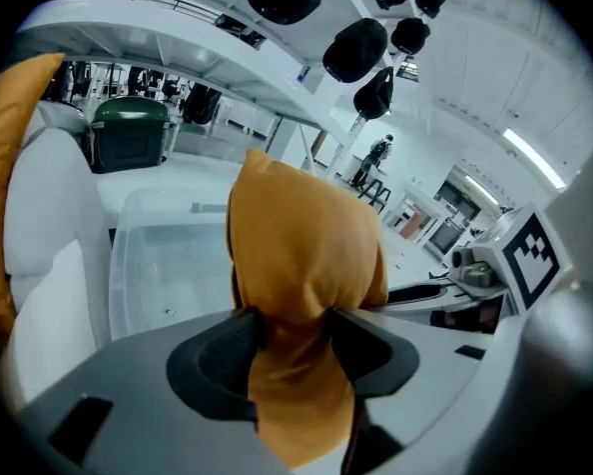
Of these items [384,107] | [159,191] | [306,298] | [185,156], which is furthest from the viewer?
[185,156]

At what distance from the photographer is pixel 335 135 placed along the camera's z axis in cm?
51.9

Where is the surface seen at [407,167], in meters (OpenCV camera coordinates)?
(2.920, -1.820, 3.221)

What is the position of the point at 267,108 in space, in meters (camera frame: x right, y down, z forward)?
(-0.181, -0.798, 0.753)

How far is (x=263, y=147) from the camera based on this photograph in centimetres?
98.5

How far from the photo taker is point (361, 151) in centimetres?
377.7

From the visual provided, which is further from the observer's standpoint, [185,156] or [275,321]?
[185,156]

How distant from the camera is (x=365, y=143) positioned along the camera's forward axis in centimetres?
366.5

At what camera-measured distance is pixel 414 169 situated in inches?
123.75

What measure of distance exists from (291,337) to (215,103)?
1.910 m

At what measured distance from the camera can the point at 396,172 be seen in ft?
11.163

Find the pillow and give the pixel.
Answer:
(307, 244)

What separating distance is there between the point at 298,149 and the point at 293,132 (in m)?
0.134

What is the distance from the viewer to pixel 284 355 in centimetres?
8.6

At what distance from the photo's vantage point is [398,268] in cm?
144.3

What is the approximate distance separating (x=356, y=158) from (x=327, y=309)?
4464mm

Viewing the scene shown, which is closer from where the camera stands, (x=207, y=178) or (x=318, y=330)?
(x=318, y=330)

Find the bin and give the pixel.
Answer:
[163,266]

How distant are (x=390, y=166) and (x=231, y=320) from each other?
466.7cm
